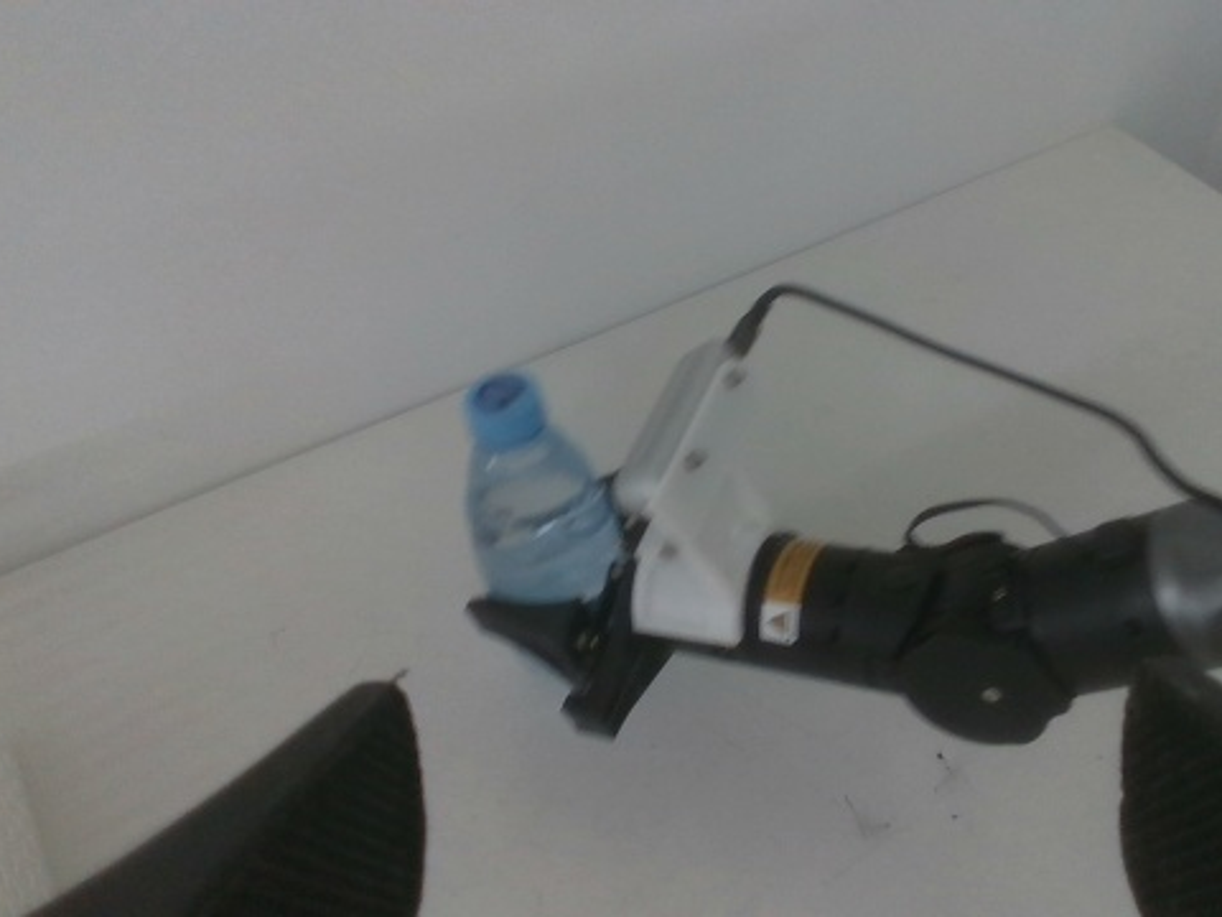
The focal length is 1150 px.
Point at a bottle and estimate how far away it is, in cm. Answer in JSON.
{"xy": [538, 510], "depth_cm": 45.5}
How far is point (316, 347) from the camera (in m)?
0.634
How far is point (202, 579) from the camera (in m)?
0.619
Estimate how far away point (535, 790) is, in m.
0.538
